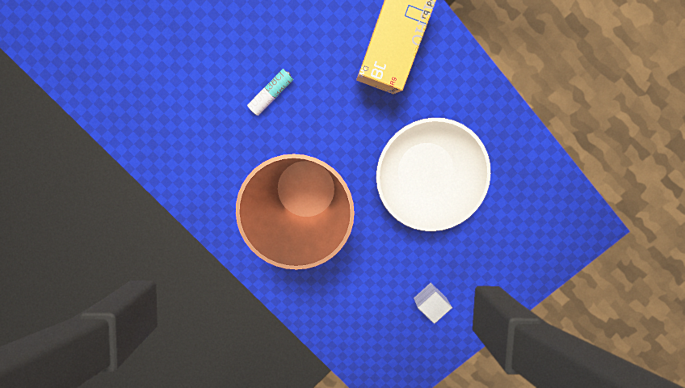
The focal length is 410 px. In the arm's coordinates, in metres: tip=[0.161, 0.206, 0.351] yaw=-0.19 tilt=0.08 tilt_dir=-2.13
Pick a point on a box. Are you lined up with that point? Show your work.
Box: pixel (395, 44)
Spot straight below the gripper: (332, 180)
Error right in the image ≈ 0.050 m
Error up in the image ≈ 0.125 m
Image right, in the arm's axes = (cos(yaw), sin(yaw)) = (cos(-0.19), sin(-0.19)) = (0.982, -0.189)
Image up, in the arm's axes = (-sin(yaw), cos(yaw)) = (0.189, 0.982)
Move = error right × image right + error up × image up = 0.050 × (0.982, -0.189) + 0.125 × (0.189, 0.982) = (0.073, 0.113) m
New position = tip + move = (0.161, 0.206) + (0.073, 0.113) = (0.234, 0.319) m
Length of the move = √(0.073² + 0.113²) = 0.135 m
Lined up (within 0.02 m)? 0.135 ≥ 0.02, so no
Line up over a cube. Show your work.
Cube: pixel (432, 303)
Spot straight below the gripper: (332, 180)
Error right in the image ≈ 0.107 m
Error up in the image ≈ -0.122 m
Image right, in the arm's axes = (cos(yaw), sin(yaw)) = (cos(-0.19), sin(-0.19)) = (0.982, -0.189)
Image up, in the arm's axes = (-sin(yaw), cos(yaw)) = (0.189, 0.982)
Move = error right × image right + error up × image up = 0.107 × (0.982, -0.189) + (-0.122) × (0.189, 0.982) = (0.082, -0.140) m
New position = tip + move = (0.161, 0.206) + (0.082, -0.140) = (0.243, 0.066) m
Length of the move = √(0.082² + (-0.140)²) = 0.162 m
Lined up before moving (within 0.02 m)? 0.162 ≥ 0.02, so no
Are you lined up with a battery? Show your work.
Battery: pixel (271, 92)
Spot straight below the gripper: (332, 180)
Error right in the image ≈ -0.060 m
Error up in the image ≈ 0.085 m
Image right, in the arm's axes = (cos(yaw), sin(yaw)) = (cos(-0.19), sin(-0.19)) = (0.982, -0.189)
Image up, in the arm's axes = (-sin(yaw), cos(yaw)) = (0.189, 0.982)
Move = error right × image right + error up × image up = -0.060 × (0.982, -0.189) + 0.085 × (0.189, 0.982) = (-0.043, 0.095) m
New position = tip + move = (0.161, 0.206) + (-0.043, 0.095) = (0.118, 0.301) m
Length of the move = √((-0.043)² + 0.095²) = 0.104 m
Lined up (within 0.02 m)? 0.104 ≥ 0.02, so no
